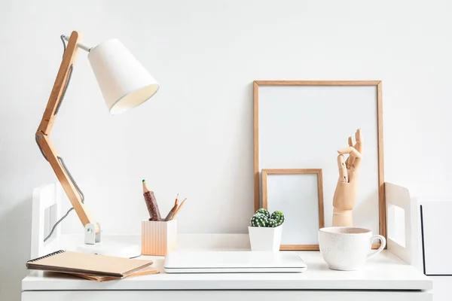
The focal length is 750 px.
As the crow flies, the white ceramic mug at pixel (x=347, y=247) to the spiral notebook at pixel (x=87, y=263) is 0.5 metres.
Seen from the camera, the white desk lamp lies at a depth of 1.6 metres.
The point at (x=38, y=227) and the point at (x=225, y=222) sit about 0.5 metres from each other.
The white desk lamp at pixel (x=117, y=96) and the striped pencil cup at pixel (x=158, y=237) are 0.4 metres apart.
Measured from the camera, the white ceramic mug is 1.6 metres away.
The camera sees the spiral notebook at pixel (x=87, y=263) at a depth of 1.6 metres.
